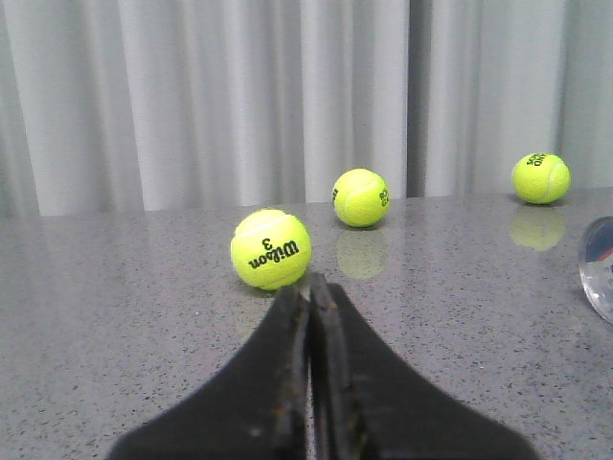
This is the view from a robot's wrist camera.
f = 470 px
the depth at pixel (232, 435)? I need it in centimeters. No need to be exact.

About 6 cm.

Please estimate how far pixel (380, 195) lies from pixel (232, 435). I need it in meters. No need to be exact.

About 0.49 m.

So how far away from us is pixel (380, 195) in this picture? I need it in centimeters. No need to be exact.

About 54 cm.

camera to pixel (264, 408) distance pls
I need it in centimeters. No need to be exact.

About 7 cm.

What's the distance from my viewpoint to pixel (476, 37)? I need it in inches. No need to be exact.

About 26 in.

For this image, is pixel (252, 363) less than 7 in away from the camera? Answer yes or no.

Yes.

